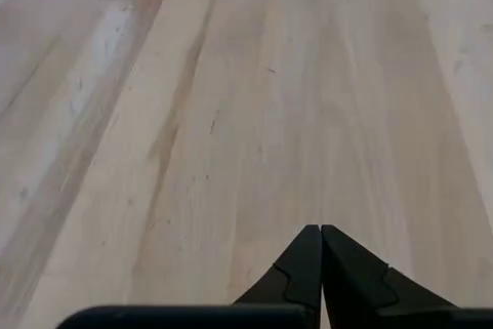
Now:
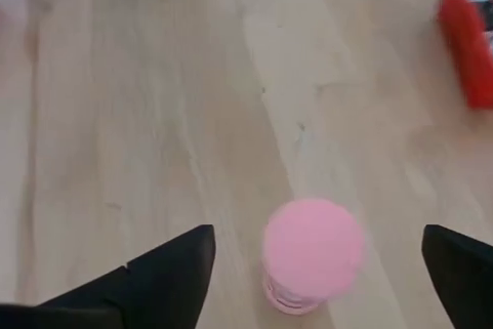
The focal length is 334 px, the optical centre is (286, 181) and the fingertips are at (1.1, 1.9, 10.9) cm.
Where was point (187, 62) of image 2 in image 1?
out of view
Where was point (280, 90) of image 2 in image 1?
[444, 20]
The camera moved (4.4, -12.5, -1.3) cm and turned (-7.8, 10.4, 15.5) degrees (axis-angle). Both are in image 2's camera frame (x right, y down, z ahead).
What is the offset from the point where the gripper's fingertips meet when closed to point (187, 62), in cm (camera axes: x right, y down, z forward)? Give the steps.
In image 1: out of view, so can't triangulate
Depth ~ 30.6 cm
Right of the camera ~ -9.2 cm
Down from the camera ~ -11.0 cm
Offset = (right, down, depth) - fingertips = (-9.2, -11.0, 30.6) - (1.1, 1.9, 10.9) = (-10.3, -12.9, 19.7) cm
Is that point where the fingertips would close? no
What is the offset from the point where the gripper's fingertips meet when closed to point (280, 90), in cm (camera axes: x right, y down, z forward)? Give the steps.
In image 1: (444, 20)
Lens distortion: small
Corrected for the turn = (444, 20) rotated by (7.8, -10.4, -15.5) degrees = (331, -59)
Parallax in y = -59 - 90 = -149 px
Pixels from centre = -59 - 181 = -240 px
Depth = (focal length * move down - pixels from centre * move ahead) / parallax = (334 * (-12.5) - (-240) * (-1.3)) / (-149) = (-4175 - 312) / (-149) = -4487 / (-149) = 30.1 cm
Right of the camera = (x - centre x) * depth / focal length = (280 - 286) * 30.1 / 334 = -0.5 cm
Down from the camera = (y - centre y) * depth / focal length = (90 - 181) * 30.1 / 334 = -8.2 cm
Offset = (right, down, depth) - fingertips = (-0.5, -8.2, 30.1) - (1.1, 1.9, 10.9) = (-1.6, -10.1, 19.2) cm
Is that point where the fingertips would close? no
